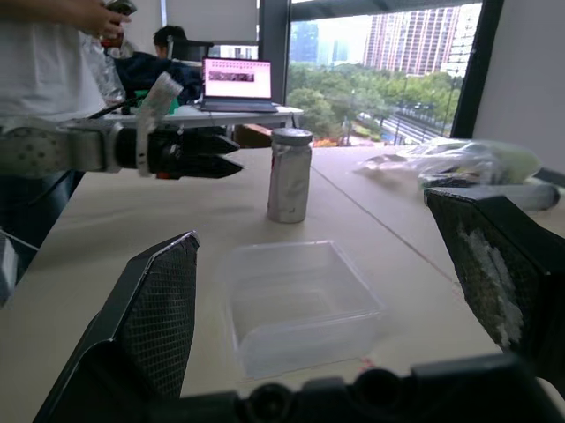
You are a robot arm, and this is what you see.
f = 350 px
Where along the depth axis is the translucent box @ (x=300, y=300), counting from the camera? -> 317mm
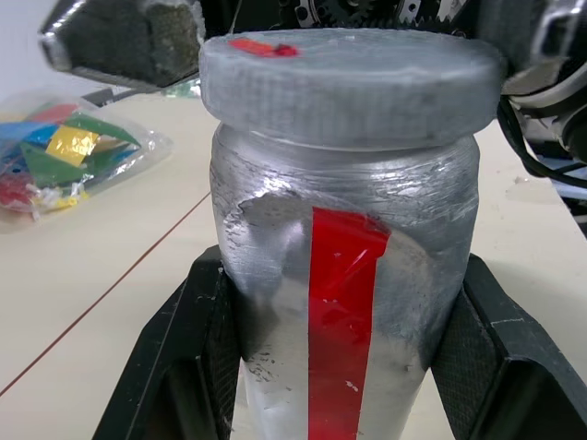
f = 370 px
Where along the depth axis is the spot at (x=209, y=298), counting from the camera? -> 68mm
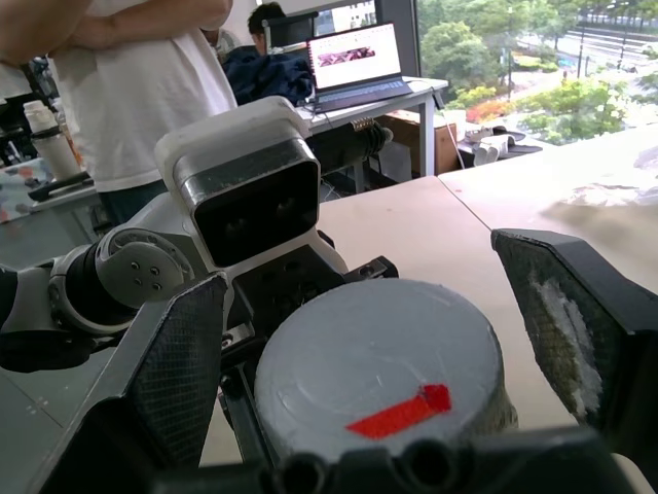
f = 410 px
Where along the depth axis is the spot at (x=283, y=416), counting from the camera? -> 73mm
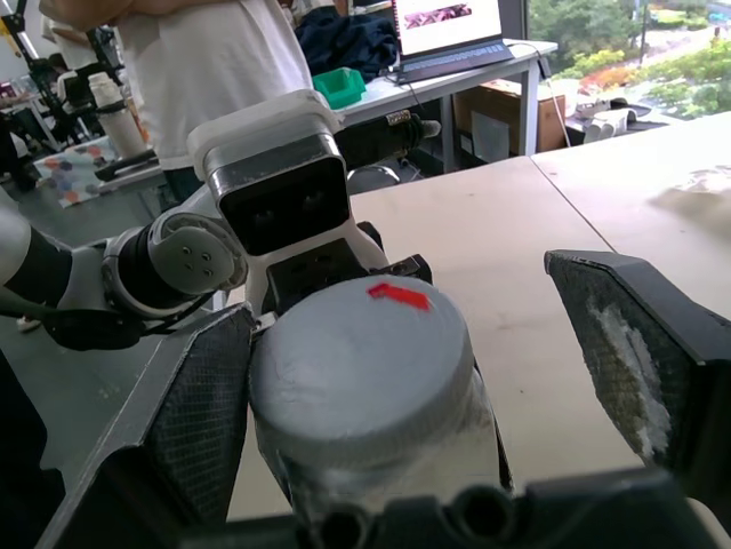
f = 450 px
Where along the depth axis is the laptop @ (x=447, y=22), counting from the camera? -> 1397mm
